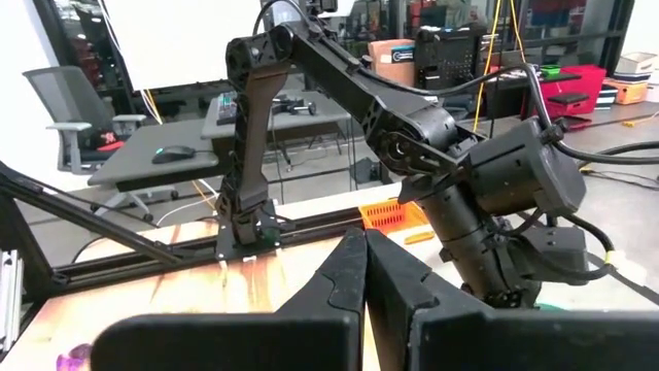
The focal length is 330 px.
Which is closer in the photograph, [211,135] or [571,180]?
[571,180]

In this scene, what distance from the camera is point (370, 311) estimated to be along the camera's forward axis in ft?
0.292

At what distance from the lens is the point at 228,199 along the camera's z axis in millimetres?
602

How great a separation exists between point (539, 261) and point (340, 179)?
8.748ft

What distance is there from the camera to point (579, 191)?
270 millimetres

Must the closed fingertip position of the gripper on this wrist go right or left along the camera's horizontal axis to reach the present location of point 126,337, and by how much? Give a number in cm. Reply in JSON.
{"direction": "left", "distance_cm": 3.2}

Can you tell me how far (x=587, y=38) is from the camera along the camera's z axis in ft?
13.738

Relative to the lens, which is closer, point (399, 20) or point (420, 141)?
point (420, 141)

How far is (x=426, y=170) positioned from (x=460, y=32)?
219.3 centimetres

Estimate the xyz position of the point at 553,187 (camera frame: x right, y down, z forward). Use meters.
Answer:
(0.161, 0.002, 0.244)

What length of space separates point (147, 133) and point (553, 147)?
1.408 metres

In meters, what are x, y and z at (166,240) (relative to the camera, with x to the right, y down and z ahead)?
(-0.371, 0.122, 0.726)

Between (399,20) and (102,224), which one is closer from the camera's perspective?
(102,224)

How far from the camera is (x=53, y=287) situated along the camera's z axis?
58.4 centimetres

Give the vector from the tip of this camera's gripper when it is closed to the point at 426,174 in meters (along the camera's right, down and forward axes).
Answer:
(0.074, -0.028, 0.199)

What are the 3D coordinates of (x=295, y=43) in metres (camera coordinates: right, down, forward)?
(-0.047, -0.161, 0.380)

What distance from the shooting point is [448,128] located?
325 mm

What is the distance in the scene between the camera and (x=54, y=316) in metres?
0.547

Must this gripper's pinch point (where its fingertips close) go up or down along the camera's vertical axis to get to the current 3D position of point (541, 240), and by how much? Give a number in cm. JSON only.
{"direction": "down", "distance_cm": 3.2}

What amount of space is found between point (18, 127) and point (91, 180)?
8.022 ft

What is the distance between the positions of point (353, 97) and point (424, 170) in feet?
0.351

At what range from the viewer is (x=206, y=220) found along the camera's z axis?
31.54 inches

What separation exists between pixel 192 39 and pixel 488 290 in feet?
10.013

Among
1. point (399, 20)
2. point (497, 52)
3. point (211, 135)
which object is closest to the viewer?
point (211, 135)

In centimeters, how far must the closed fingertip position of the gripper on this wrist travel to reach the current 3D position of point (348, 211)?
64.4

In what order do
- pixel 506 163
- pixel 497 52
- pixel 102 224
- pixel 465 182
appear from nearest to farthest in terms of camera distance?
pixel 506 163, pixel 465 182, pixel 102 224, pixel 497 52

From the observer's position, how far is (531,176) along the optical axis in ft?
0.823
